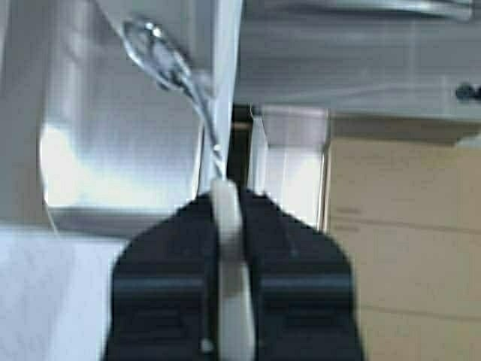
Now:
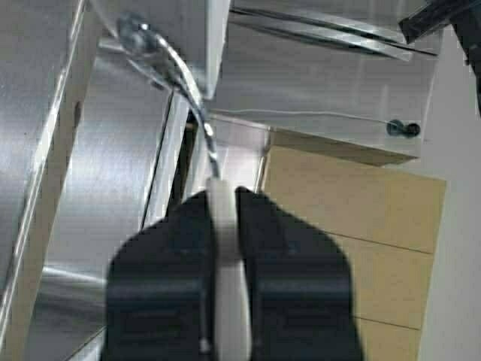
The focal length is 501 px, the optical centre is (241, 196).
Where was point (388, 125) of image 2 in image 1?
[457, 91]
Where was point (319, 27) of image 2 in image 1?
out of view
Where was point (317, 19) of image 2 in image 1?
out of view
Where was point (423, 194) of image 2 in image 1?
out of view
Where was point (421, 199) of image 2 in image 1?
out of view
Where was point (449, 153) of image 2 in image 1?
out of view
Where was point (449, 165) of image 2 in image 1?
out of view
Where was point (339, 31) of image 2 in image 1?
out of view
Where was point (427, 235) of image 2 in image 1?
out of view
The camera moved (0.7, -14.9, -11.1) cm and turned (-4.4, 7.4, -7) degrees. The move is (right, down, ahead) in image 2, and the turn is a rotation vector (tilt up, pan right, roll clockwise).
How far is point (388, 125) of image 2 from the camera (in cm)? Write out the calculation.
Match in image 1: (457, 91)
Lens distortion: small
Corrected for the turn = (457, 91) rotated by (4.4, -7.4, 7) degrees = (400, 79)
Parallax in y = 79 - 125 = -46 px
Pixels from centre = 79 - 196 = -117 px
Depth = (focal length * move down - pixels from centre * move ahead) / parallax = (501 * (-14.9) - (-117) * (-11.1)) / (-46) = (-7464.9 - 1298.7) / (-46) = -8763.6 / (-46) = 190.5 cm
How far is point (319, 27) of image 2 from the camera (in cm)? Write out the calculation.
Match in image 1: out of view, so can't triangulate
Estimated depth ≈ 189.0 cm
